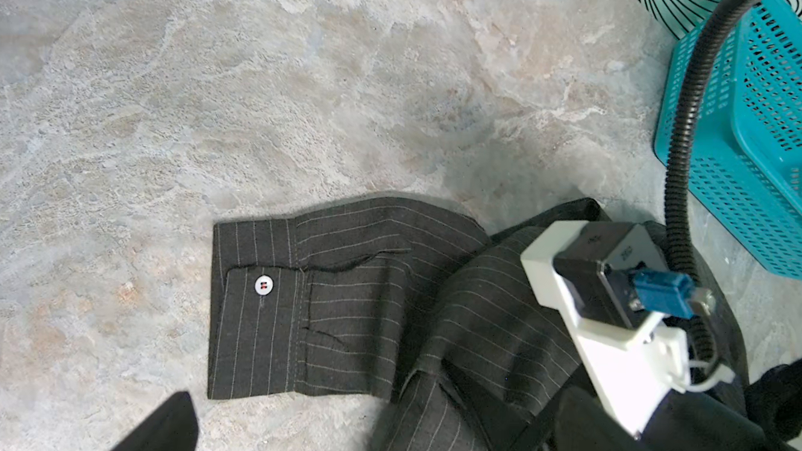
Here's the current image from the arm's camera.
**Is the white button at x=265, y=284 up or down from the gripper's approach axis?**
In the gripper frame, the vertical direction toward the white button at x=265, y=284 is down.

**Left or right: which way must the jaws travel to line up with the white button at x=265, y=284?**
Relative to my fingers, the white button at x=265, y=284 is on my left.

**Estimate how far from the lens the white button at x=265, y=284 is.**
The z-distance from the camera to the white button at x=265, y=284 is 0.270 meters.

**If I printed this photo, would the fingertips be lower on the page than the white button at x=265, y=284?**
Yes.

